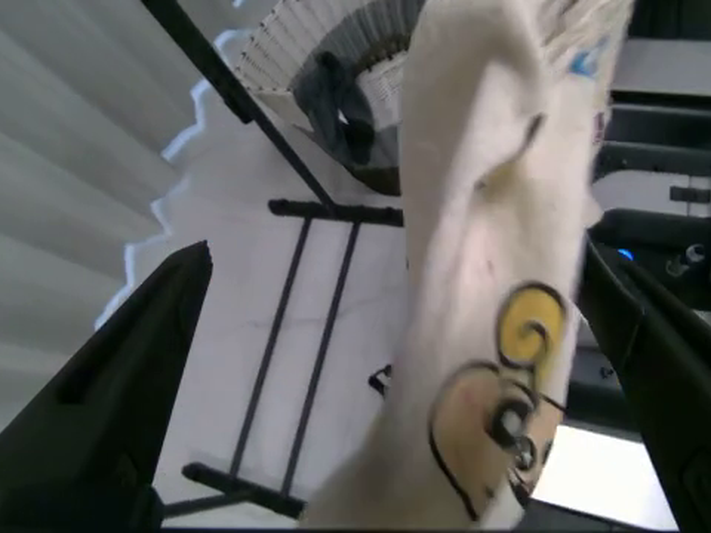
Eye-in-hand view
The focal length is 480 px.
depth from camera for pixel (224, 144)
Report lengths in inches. 59.2 inches
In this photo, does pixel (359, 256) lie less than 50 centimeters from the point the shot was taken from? nope
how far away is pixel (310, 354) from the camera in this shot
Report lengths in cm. 116.8 centimeters
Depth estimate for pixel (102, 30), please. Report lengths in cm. 121.6 centimeters
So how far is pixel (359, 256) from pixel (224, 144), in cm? 62.2 centimeters
